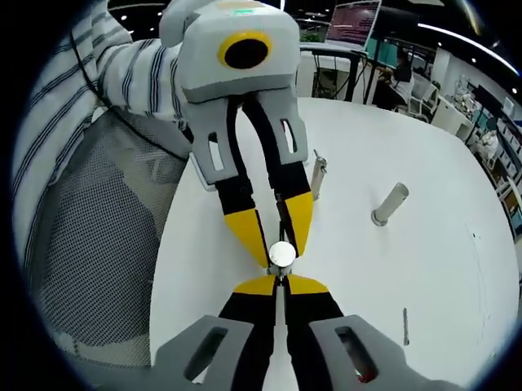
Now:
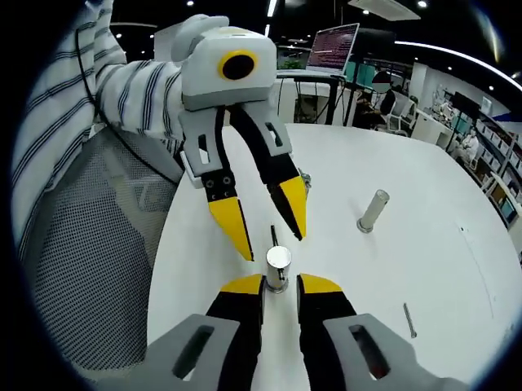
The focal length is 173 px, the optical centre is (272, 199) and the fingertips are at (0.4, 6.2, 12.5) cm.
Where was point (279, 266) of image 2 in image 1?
[281, 264]
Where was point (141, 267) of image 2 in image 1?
[150, 243]
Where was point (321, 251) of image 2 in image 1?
[332, 242]
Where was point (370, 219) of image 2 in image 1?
[386, 212]
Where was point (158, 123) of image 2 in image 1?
[167, 105]
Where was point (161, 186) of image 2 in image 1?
[170, 162]
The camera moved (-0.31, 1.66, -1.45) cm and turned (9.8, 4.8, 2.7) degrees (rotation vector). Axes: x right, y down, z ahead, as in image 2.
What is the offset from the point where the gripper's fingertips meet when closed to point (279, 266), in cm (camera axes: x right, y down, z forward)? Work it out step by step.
Same point in image 1: (281, 264)
Lens distortion: small
Corrected for the turn = (281, 264) rotated by (-9.8, -4.8, -2.7) degrees = (271, 300)
Parallax in y = 300 - 266 = 34 px
Pixels from centre = 300 - 199 = 101 px
Depth = (focal length · move down - pixels from centre · move ahead) / parallax = (173 · 1.66 - 101 · (-1.45)) / 34 = (287.18 - (-146.45)) / 34 = 433.63 / 34 = 12.8 cm
Right of the camera ≈ 0.6 cm
Down from the camera ≈ 5.2 cm
Offset = (right, down, depth) - fingertips = (0.6, 5.2, 12.8) - (0.4, 6.2, 12.5) = (0.2, -1.0, 0.3) cm
Between the fingers? maybe
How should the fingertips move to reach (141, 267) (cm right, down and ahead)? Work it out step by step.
Same point in image 1: (150, 243)
Lens distortion: too large to triangulate
Depth ≈ 18.3 cm
Right of the camera ≈ -19.0 cm
Down from the camera ≈ 9.9 cm
Offset = (right, down, depth) - fingertips = (-19.0, 9.9, 18.3) - (0.4, 6.2, 12.5) = (-19.4, 3.7, 5.8) cm
Between the fingers? no
